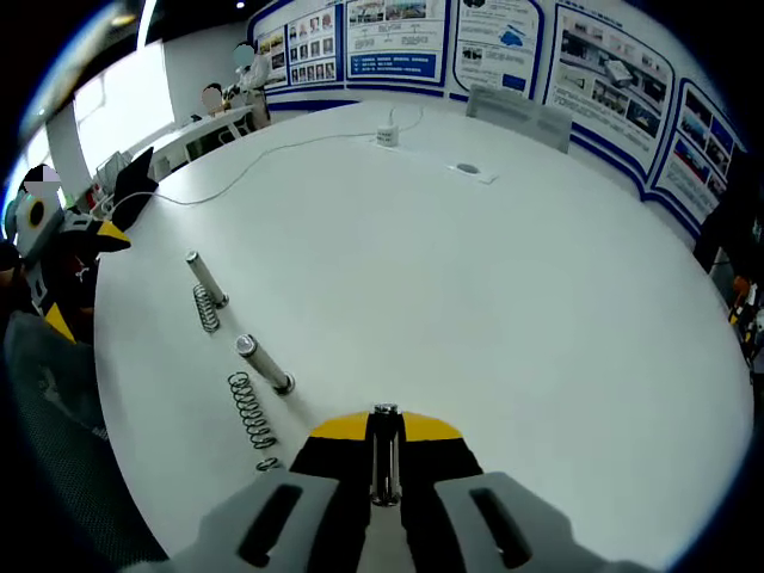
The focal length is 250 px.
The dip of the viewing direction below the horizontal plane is 50 degrees.
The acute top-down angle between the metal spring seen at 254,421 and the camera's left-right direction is 56 degrees.
